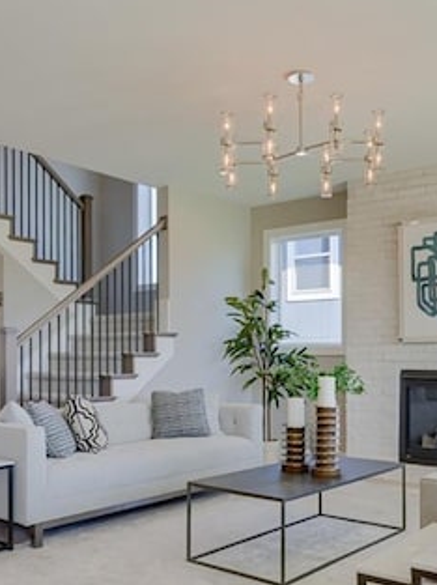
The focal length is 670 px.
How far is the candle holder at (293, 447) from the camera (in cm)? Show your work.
Endpoints: (295, 427), (295, 473)
Actual size ≈ 27.9 cm
Apparent size = 473 - 427 = 46 px
Distance from the camera = focal length * actual size / apparent size = 670 * 27.9 / 46 = 406.4 cm
